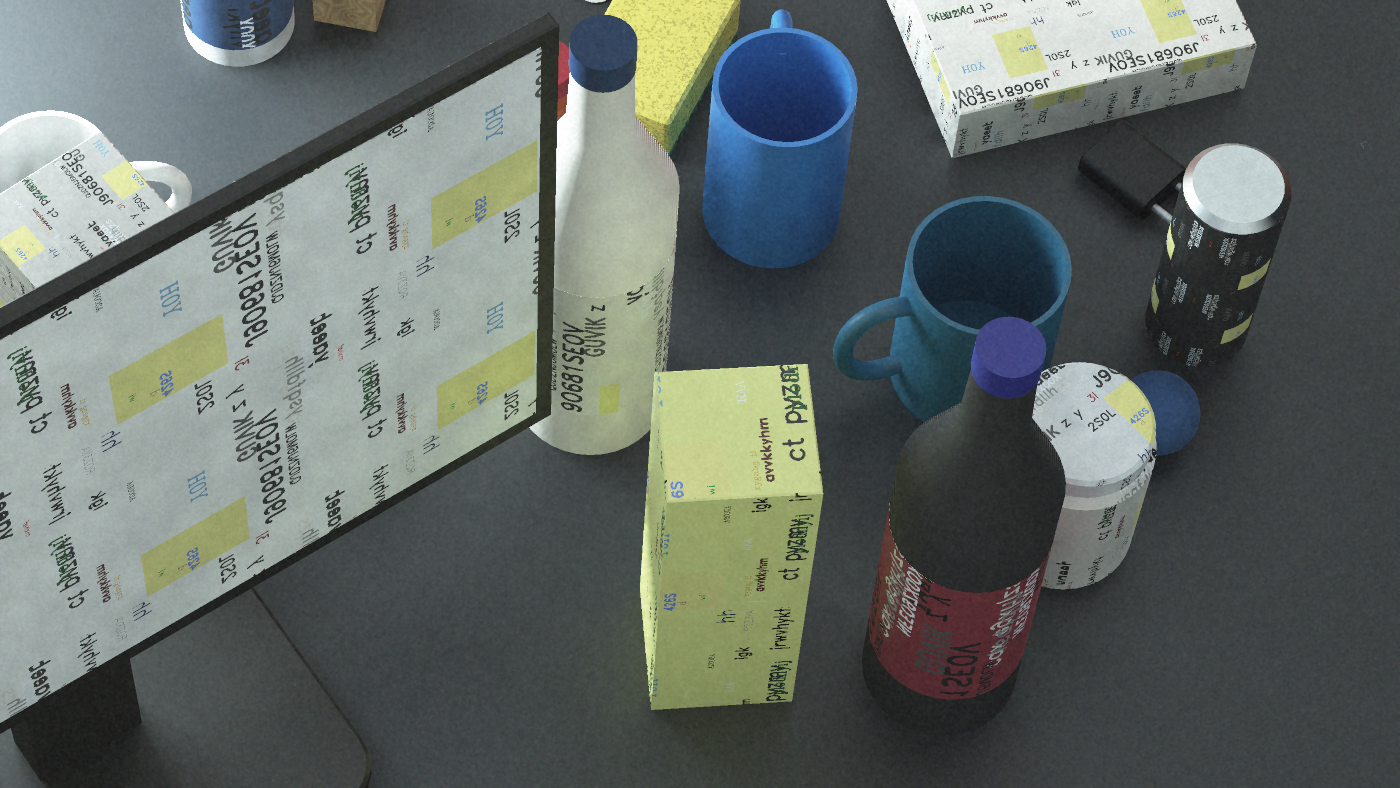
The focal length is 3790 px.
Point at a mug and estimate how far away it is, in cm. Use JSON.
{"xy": [969, 286], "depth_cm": 193.9}
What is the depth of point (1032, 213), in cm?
186.8
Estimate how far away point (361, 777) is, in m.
1.794
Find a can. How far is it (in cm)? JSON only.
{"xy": [1217, 254], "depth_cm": 184.6}
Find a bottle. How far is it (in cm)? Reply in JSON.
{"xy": [966, 545], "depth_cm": 166.7}
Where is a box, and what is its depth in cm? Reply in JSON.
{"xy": [728, 534], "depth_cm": 168.0}
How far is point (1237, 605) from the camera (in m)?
1.873
